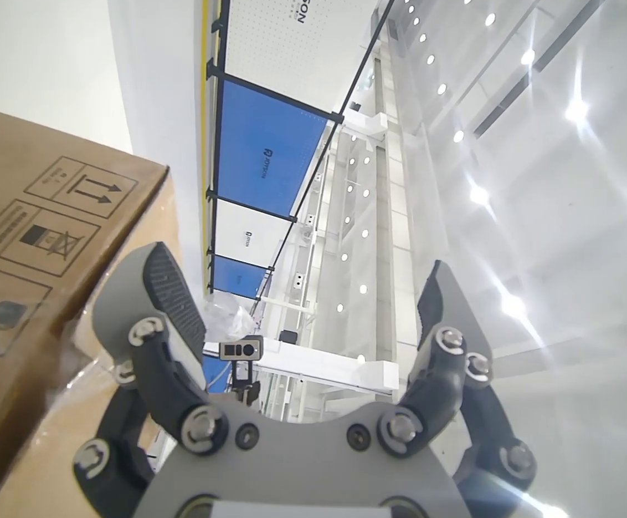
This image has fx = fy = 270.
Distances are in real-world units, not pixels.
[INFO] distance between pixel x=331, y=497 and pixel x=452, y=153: 6.0 m.
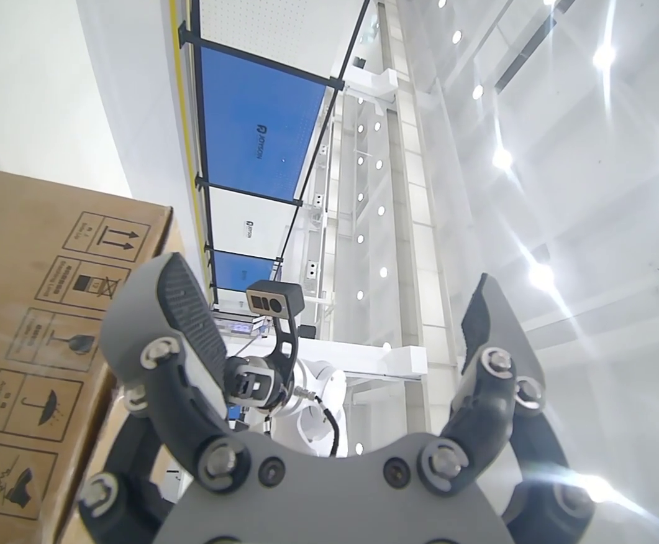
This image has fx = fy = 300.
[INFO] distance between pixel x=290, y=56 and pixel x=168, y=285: 2.5 m.
